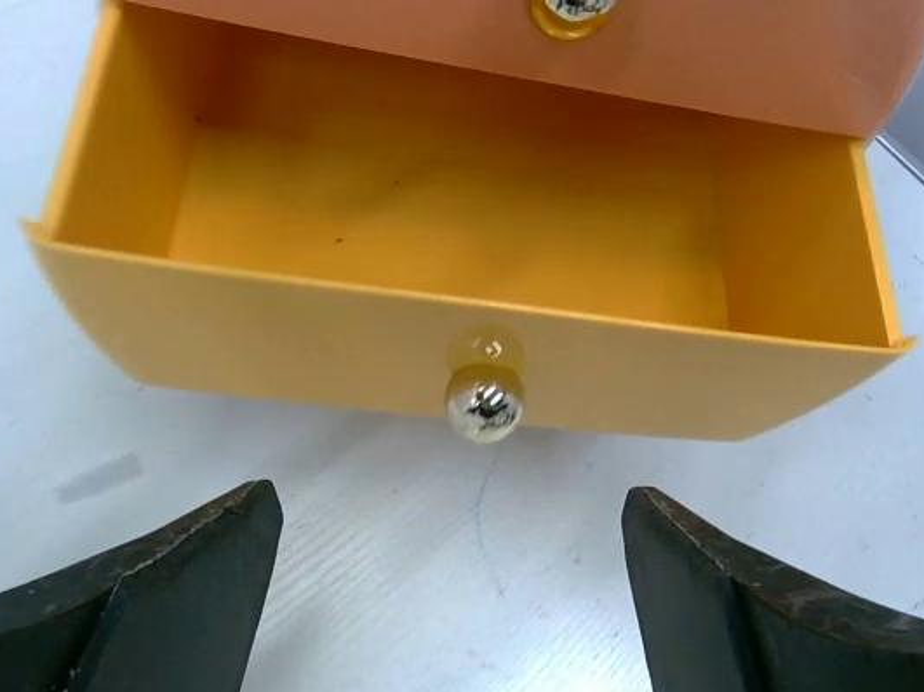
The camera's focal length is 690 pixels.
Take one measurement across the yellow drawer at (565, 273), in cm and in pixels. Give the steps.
Physical size ≈ 21.5 cm
Endpoints: (56, 178), (898, 335)
Apparent size = √((898 − 56)² + (335 − 178)²) = 857 px
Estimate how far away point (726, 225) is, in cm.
26.7
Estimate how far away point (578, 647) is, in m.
0.31
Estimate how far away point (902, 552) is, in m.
0.36
